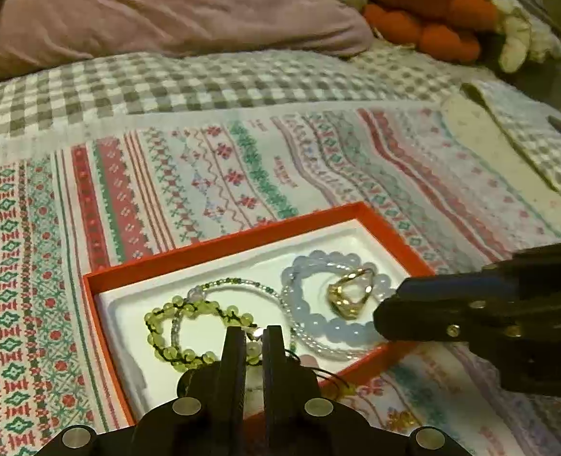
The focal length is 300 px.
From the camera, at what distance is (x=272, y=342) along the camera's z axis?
0.11 m

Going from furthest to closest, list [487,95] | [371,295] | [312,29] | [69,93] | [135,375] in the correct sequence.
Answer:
[312,29] → [487,95] → [69,93] → [371,295] → [135,375]

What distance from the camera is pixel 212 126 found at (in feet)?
1.00

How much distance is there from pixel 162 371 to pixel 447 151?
38.3 cm

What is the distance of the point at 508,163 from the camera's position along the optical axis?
37.2cm

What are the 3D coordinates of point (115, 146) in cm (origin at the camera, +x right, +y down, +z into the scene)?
(-14.5, -7.3, 27.4)

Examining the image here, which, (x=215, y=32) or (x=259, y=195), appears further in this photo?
(x=215, y=32)

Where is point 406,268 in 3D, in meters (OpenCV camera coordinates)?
(0.079, 0.025, 0.205)

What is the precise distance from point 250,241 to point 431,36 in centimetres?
72.1

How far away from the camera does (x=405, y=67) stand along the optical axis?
1.799 feet

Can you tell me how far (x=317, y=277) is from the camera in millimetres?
195

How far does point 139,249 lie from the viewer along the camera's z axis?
0.738 ft

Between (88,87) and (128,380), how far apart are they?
11.80 inches

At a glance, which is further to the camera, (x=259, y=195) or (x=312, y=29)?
(x=312, y=29)

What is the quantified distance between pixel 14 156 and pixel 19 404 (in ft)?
0.70

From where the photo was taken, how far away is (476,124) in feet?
1.37

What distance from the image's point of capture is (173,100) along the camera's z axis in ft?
1.01

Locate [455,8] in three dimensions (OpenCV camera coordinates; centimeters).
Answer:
(39.9, -49.1, 58.3)

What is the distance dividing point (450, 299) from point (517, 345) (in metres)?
0.04

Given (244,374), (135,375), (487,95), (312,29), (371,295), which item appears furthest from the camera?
(312,29)

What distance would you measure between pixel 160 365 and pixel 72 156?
212mm

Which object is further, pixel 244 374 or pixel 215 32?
pixel 215 32

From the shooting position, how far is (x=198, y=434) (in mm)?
66
